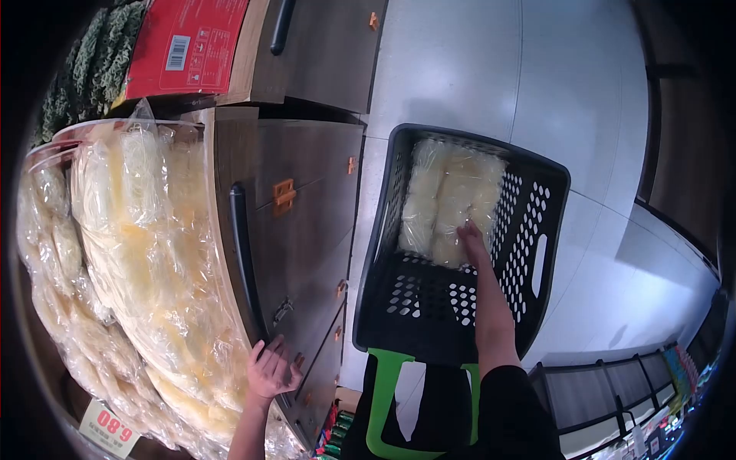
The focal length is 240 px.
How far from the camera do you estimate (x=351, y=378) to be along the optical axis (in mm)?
1623

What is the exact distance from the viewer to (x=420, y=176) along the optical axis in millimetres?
666

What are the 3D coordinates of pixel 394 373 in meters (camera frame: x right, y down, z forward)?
(0.035, 0.265, 0.405)

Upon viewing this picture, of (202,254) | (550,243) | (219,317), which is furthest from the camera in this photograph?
(550,243)

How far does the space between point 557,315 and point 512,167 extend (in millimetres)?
928

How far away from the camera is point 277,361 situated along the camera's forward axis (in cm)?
34.8

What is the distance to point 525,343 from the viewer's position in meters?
0.399

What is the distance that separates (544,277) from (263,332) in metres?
0.554

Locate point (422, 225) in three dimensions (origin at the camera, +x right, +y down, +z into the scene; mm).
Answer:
(137, -38, 701)

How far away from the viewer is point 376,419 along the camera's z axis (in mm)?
331

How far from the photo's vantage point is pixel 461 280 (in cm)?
67.3

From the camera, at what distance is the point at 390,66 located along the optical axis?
2.409ft

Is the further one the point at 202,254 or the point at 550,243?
the point at 550,243

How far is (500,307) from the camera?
40.9 cm

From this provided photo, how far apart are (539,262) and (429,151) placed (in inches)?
16.66

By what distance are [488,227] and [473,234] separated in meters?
0.186

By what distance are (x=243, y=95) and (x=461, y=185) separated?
61.7 cm

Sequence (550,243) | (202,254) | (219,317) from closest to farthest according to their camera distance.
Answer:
(202,254) < (219,317) < (550,243)

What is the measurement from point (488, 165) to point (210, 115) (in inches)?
27.33

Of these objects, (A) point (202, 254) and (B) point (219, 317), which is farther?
(B) point (219, 317)

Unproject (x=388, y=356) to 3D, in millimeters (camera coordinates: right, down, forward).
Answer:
(23, 237, 431)

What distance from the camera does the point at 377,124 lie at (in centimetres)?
84.7
